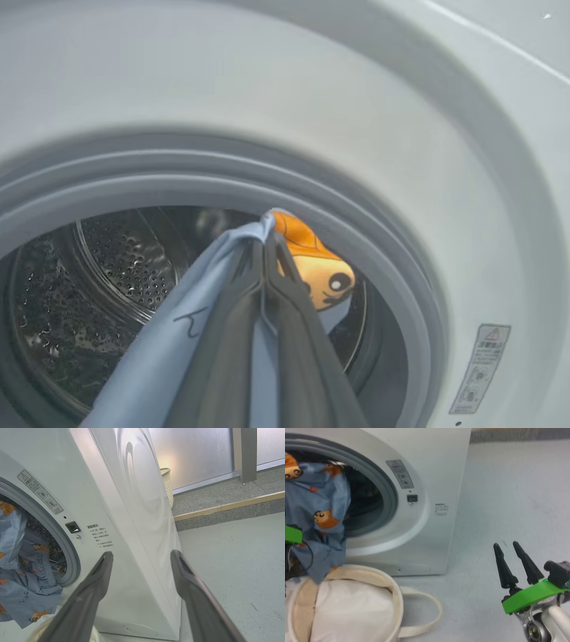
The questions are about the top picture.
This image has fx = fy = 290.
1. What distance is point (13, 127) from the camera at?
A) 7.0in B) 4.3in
B)
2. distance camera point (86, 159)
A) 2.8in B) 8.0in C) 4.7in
C)
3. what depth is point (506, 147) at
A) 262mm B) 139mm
B)
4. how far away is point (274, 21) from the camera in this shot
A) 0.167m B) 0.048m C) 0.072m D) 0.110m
D)
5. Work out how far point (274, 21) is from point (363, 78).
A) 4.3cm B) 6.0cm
A)
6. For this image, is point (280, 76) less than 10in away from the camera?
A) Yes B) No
A)
